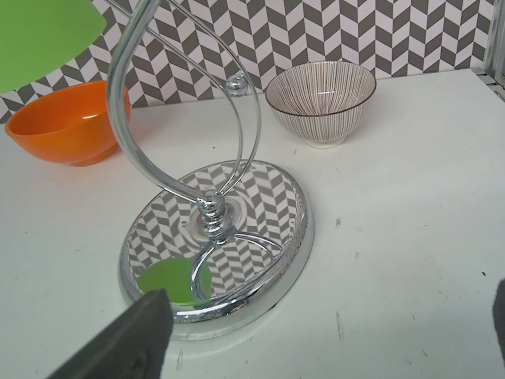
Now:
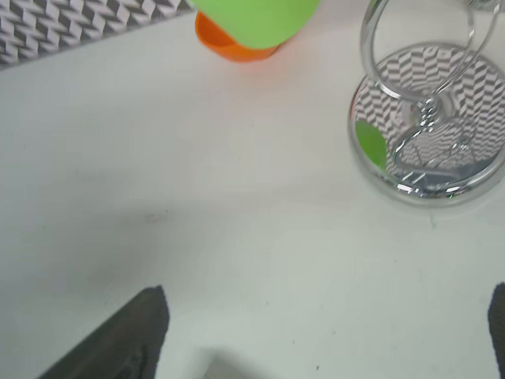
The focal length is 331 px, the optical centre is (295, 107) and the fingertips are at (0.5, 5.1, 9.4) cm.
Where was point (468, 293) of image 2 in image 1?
out of view
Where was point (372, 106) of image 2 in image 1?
[158, 225]
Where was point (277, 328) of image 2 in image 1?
out of view
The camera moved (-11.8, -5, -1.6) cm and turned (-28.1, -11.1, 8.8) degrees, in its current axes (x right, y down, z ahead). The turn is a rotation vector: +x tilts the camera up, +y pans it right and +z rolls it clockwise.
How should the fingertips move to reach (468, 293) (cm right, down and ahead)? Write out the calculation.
Match in image 1: out of view, so can't triangulate
Depth by eye ≈ 22.9 cm
Right of the camera ≈ 12.0 cm
Down from the camera ≈ 12.0 cm
Offset = (right, down, depth) - fingertips = (12.0, 12.0, 22.9) - (0.5, 5.1, 9.4) = (11.5, 6.9, 13.5) cm
Between the fingers? no
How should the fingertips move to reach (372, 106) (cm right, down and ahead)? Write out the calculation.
Match in image 1: (158, 225)
Lens distortion: small
With the camera's turn undone = (158, 225) rotated by (28.1, 11.1, -8.8) degrees = (240, 69)
Shift in x = 240 - 372 = -132 px
Pixels from centre = 240 - 295 = -55 px
Depth = (focal length * move right - pixels from centre * move ahead) / shift = (331 * (-11.8) - (-55) * (-1.6)) / (-132) = (-3905.8 - 88) / (-132) = -3993.8 / (-132) = 30.3 cm
Right of the camera = (x - centre x) * depth / focal length = (372 - 295) * 30.3 / 331 = 7.0 cm
Down from the camera = (y - centre y) * depth / focal length = (106 - 107) * 30.3 / 331 = -0.1 cm
Offset = (right, down, depth) - fingertips = (7.0, -0.1, 30.3) - (0.5, 5.1, 9.4) = (6.5, -5.2, 20.9) cm
Between the fingers? no
